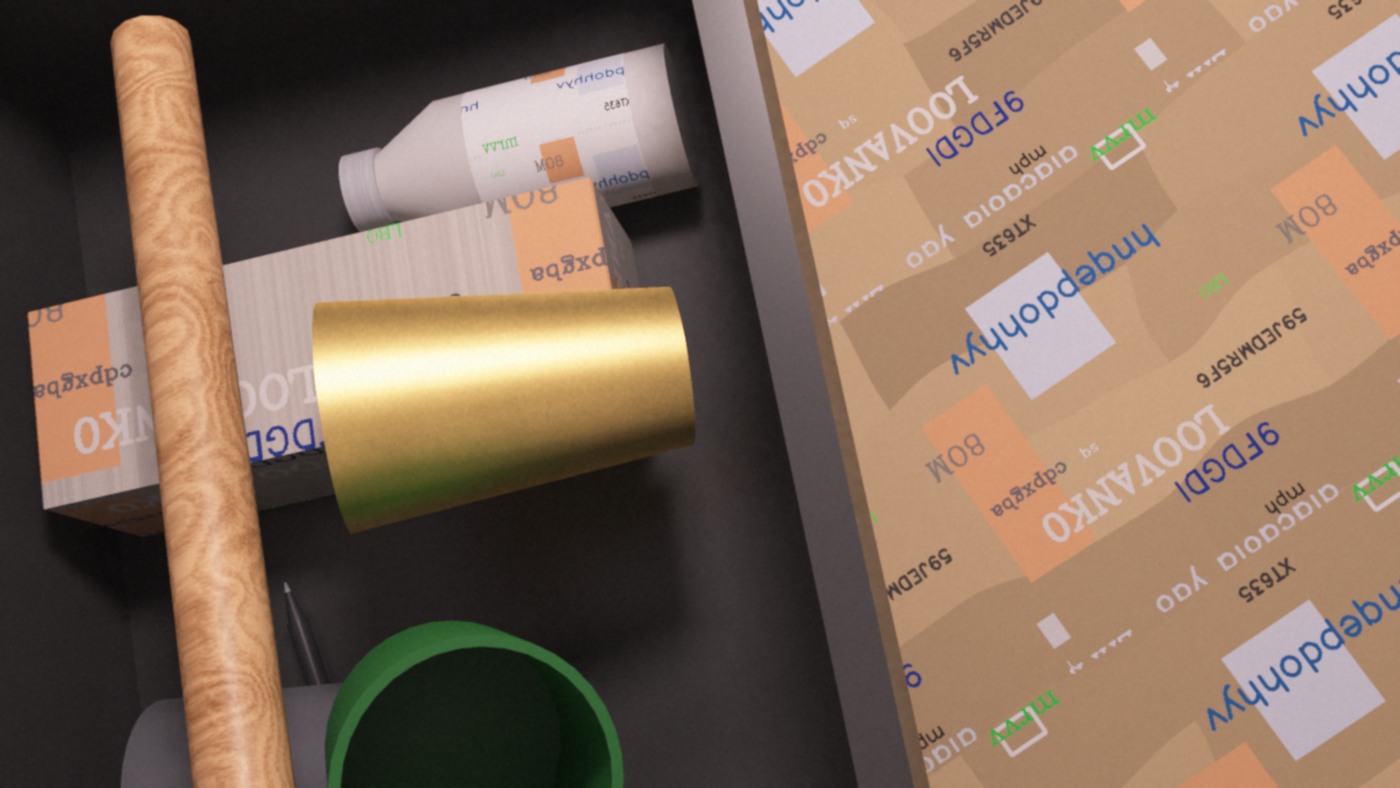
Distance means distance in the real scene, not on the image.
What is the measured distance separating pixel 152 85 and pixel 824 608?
0.27 metres

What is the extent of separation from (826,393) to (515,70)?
26.5 cm

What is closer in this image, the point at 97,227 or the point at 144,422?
the point at 144,422

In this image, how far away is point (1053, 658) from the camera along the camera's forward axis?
22.16 inches

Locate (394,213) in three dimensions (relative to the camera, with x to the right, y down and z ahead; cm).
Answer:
(-11.3, -6.7, 58.8)

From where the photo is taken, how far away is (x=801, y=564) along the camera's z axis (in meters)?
0.58

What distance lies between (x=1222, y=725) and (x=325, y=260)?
1.149ft

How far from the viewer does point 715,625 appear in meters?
0.58

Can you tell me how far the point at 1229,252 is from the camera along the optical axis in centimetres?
57.6

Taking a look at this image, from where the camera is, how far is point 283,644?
60.2 centimetres

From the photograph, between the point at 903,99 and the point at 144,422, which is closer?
the point at 144,422

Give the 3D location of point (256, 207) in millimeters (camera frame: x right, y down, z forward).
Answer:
(-176, -74, 632)

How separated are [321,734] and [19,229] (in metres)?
0.23

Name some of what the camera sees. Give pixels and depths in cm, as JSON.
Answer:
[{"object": "cup", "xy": [493, 393], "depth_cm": 46.2}]

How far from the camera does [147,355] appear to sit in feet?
1.51

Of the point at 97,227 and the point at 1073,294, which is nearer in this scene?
the point at 1073,294

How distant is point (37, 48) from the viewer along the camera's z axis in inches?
23.75

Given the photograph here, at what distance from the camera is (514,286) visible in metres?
0.54
